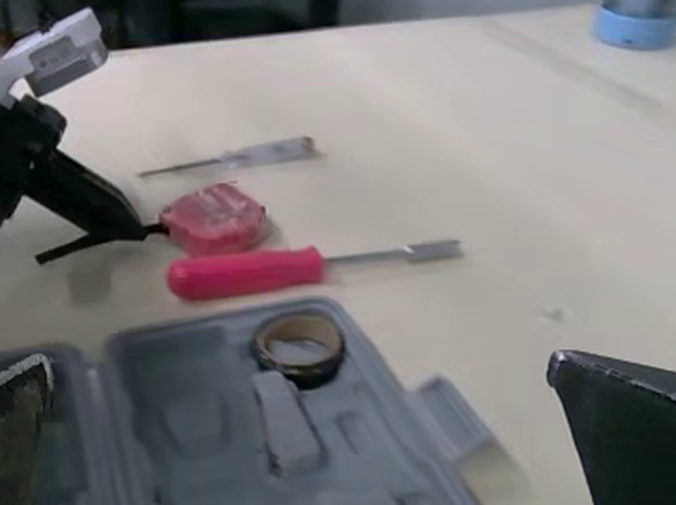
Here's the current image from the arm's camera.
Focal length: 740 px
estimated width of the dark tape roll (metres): 0.04
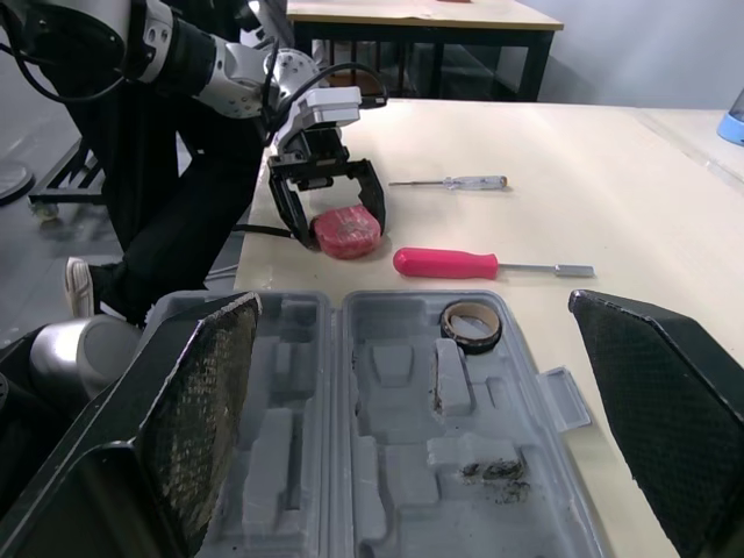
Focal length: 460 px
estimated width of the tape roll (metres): 0.04
